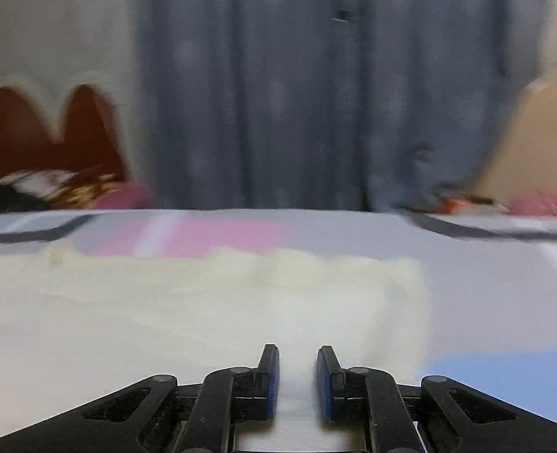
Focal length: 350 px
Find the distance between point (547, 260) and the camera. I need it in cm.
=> 21.9
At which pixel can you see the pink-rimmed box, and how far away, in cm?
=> not found
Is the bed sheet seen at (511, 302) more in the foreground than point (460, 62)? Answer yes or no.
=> yes
